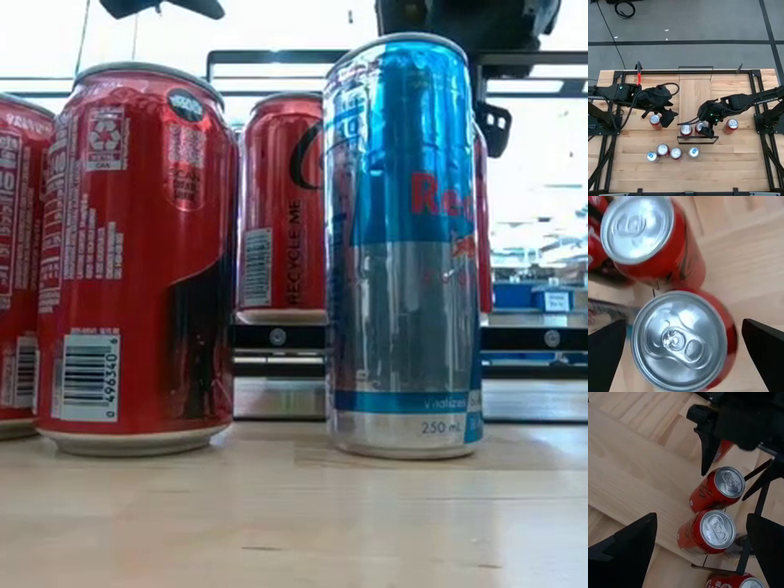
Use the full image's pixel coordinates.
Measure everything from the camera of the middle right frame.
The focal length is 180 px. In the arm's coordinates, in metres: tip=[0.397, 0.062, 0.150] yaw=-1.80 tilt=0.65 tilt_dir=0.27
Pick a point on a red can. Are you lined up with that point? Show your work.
Red can: pixel (679, 340)
Spot straight below the gripper: (686, 325)
Error right in the picture ≈ -0.001 m
Error up in the picture ≈ -0.008 m
Picture right, in the arm's axes = (cos(yaw), sin(yaw)) = (cos(-1.80), sin(-1.80)) = (-0.227, -0.974)
Picture up, in the arm's axes = (-sin(yaw), cos(yaw)) = (0.974, -0.227)
Move = error right · picture right + error up · picture up = -0.001 · (-0.227, -0.974) + (-0.008) · (0.974, -0.227) = (-0.008, 0.003) m
Goal = tip + move = (0.397, 0.062) + (-0.008, 0.003) = (0.389, 0.065) m
Distance to move = √((-0.008)² + 0.003²) = 0.009 m
Lined up (within 0.02 m)? 0.009 < 0.02, so yes
